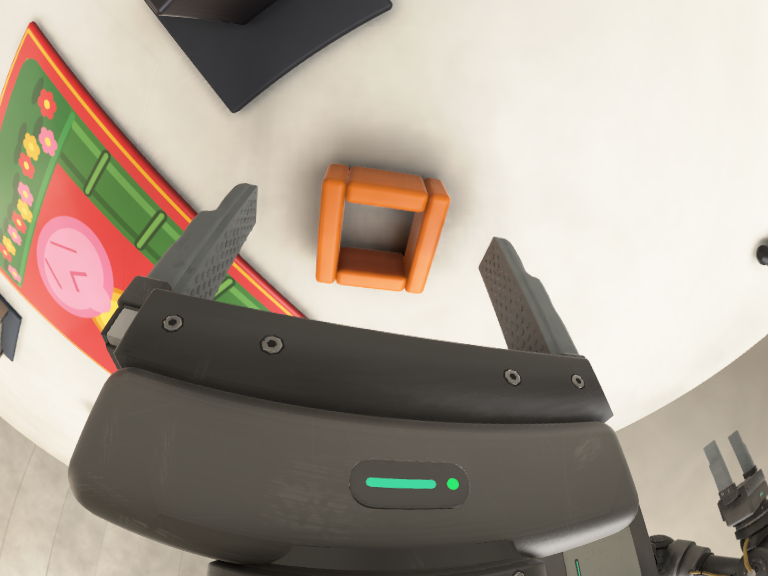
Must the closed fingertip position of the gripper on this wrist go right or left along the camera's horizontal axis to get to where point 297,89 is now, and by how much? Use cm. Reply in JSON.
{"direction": "left", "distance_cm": 3.7}

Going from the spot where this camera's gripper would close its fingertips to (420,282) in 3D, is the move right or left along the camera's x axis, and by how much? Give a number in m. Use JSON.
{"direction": "right", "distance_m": 0.023}

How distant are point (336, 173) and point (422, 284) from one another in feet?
0.242

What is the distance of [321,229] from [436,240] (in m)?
0.056

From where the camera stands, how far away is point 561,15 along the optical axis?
0.352 ft

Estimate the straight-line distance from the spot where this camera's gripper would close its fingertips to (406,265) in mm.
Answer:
41

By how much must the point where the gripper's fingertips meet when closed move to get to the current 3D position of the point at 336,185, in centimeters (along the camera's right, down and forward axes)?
(-1.7, -1.8, -0.8)

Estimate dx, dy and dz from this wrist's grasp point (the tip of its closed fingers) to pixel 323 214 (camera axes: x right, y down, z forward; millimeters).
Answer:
(-25, -6, 1)

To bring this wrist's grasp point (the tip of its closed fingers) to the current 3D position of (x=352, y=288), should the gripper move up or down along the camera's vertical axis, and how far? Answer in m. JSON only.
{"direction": "down", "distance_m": 0.028}

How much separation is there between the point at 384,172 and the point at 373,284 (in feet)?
0.193

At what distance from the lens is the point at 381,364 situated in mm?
62

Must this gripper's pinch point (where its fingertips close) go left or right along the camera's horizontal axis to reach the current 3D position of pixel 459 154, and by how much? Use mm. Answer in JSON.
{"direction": "right", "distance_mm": 42}

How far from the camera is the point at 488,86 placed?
135 millimetres

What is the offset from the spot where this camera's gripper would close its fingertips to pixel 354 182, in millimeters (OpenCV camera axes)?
(-9, -19, -7)

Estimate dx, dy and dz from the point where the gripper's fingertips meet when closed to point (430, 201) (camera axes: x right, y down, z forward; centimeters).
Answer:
(2.5, -1.2, -0.1)

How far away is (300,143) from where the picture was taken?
15.3cm

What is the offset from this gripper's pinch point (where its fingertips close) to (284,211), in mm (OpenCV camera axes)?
(-52, -15, 26)

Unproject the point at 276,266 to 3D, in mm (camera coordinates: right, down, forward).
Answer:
(-67, -13, 200)

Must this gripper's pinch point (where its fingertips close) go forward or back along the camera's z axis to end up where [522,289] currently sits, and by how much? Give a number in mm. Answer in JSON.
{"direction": "back", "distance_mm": 28}

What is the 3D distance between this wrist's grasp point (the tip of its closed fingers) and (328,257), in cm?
3.2
